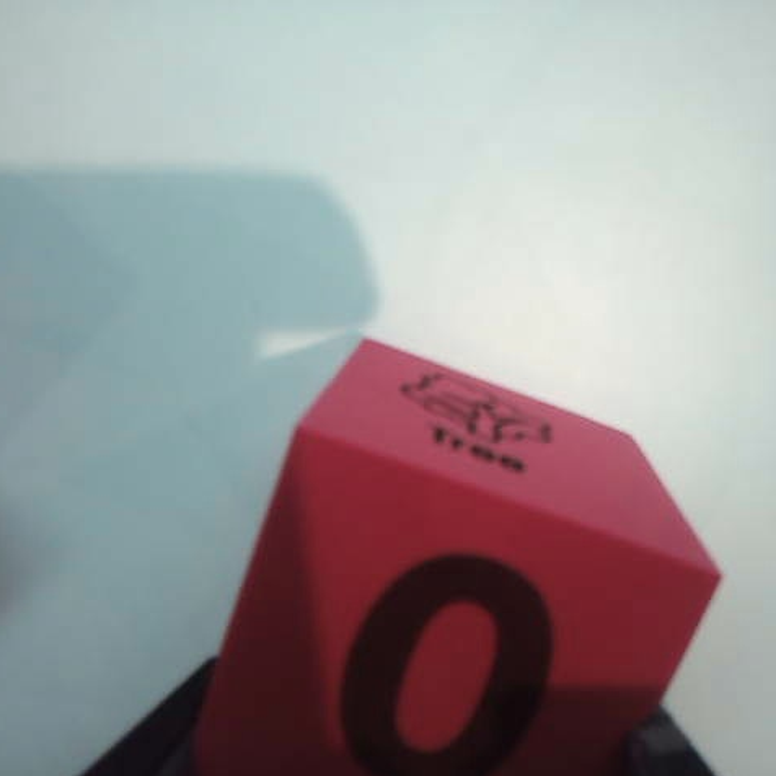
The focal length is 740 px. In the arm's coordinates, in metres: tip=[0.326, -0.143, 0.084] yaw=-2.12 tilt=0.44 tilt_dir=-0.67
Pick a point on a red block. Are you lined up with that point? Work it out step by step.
Red block: pixel (481, 582)
Spot straight below the gripper: (417, 689)
Error right in the picture ≈ 0.007 m
Error up in the picture ≈ 0.018 m
Picture right, in the arm's axes = (cos(yaw), sin(yaw)) = (cos(-2.12), sin(-2.12)) = (-0.522, -0.853)
Picture up, in the arm's axes = (-sin(yaw), cos(yaw)) = (0.853, -0.522)
Move = error right × picture right + error up × picture up = 0.007 × (-0.522, -0.853) + 0.018 × (0.853, -0.522) = (0.012, -0.015) m
Target = tip + move = (0.326, -0.143) + (0.012, -0.015) = (0.338, -0.158) m
Length of the move = √(0.012² + (-0.015)²) = 0.019 m
Lined up (within 0.02 m)? 0.019 < 0.02, so yes
